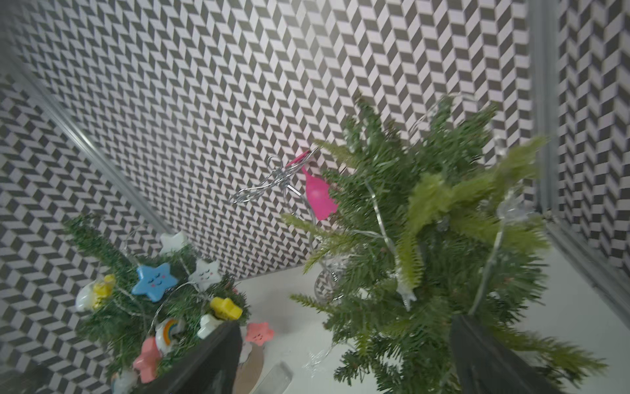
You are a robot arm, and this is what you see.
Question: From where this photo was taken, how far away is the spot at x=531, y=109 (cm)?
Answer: It's roughly 43.0 centimetres from the lens.

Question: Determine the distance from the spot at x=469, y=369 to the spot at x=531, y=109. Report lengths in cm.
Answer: roughly 55.4 centimetres

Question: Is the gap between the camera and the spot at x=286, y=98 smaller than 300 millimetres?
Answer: Nope.

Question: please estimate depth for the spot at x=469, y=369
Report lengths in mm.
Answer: Estimated at 73 millimetres.

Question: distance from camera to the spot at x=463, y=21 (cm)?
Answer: Approximately 38.7 centimetres.

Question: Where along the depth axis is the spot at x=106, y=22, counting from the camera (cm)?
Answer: The camera is 51.0 centimetres from the spot at x=106, y=22.

